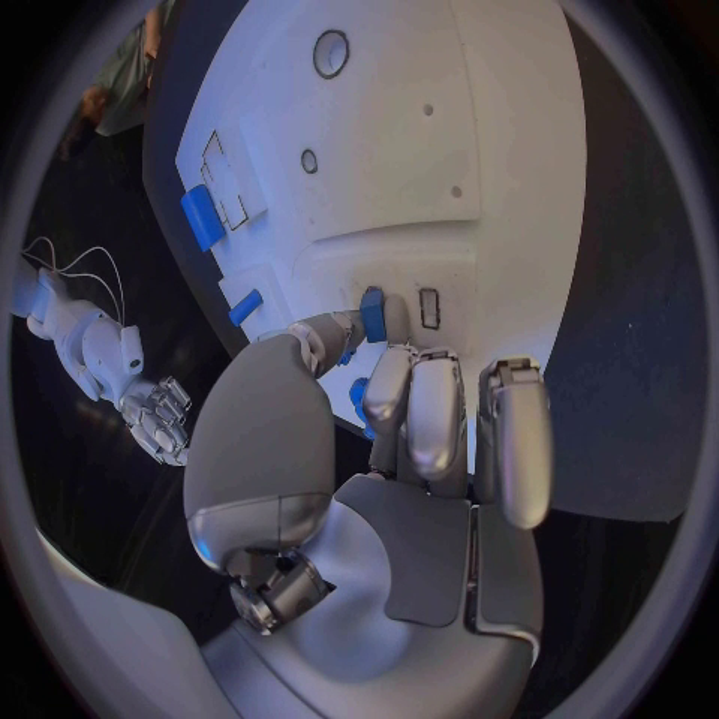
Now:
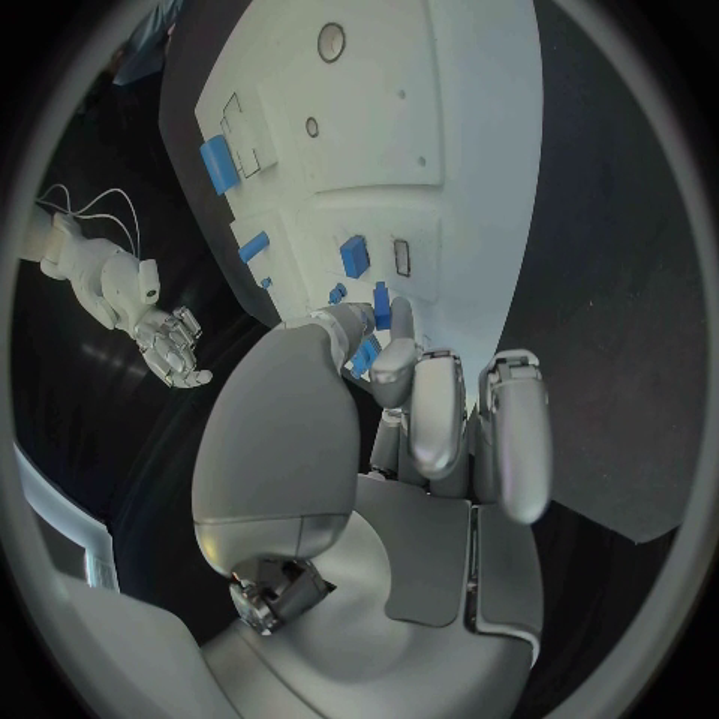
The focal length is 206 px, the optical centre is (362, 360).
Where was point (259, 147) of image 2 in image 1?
[246, 193]
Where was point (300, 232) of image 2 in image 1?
[298, 288]
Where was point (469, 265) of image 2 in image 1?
[509, 308]
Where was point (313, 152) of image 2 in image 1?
[312, 191]
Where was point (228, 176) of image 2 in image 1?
[212, 229]
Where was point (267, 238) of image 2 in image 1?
[260, 297]
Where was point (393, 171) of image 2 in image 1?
[418, 206]
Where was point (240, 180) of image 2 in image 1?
[226, 233]
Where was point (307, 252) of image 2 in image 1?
[308, 310]
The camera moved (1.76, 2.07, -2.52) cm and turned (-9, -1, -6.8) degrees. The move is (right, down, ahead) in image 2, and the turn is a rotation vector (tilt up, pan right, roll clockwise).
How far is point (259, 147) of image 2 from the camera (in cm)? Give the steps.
Match in image 1: (246, 193)
Lens distortion: too large to triangulate
Depth by eye ≈ 13.0 cm
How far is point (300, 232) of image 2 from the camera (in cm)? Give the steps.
Match in image 1: (298, 288)
Lens distortion: too large to triangulate
Depth by eye ≈ 19.3 cm
